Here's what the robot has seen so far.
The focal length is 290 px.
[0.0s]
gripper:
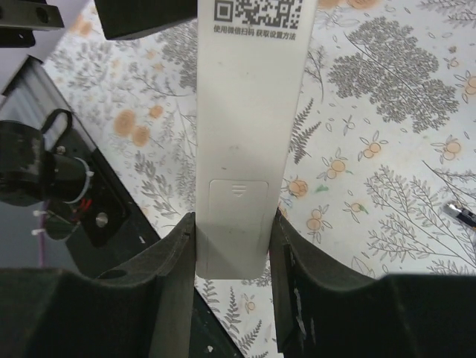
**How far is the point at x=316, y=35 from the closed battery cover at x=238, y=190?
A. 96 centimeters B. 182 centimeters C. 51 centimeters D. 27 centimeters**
D

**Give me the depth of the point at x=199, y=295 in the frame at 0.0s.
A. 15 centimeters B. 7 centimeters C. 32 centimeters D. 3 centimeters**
C

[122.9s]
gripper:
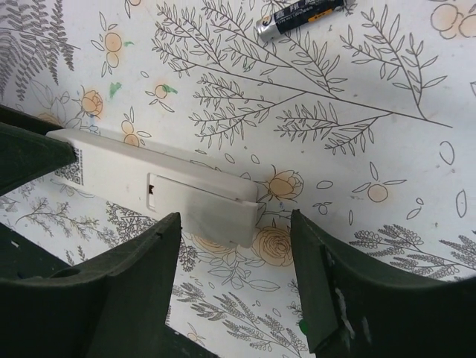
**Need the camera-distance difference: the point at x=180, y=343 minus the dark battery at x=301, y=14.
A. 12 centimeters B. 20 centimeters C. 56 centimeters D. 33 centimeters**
A

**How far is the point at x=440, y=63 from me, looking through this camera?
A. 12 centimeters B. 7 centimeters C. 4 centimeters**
A

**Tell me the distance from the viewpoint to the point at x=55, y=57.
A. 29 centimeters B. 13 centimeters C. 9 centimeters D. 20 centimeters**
D

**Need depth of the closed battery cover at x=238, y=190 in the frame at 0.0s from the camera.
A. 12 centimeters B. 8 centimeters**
A

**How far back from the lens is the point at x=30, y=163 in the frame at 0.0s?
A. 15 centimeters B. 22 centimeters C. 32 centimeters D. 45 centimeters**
C

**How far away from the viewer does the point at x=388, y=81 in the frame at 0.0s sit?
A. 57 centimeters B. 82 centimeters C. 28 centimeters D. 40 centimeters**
C

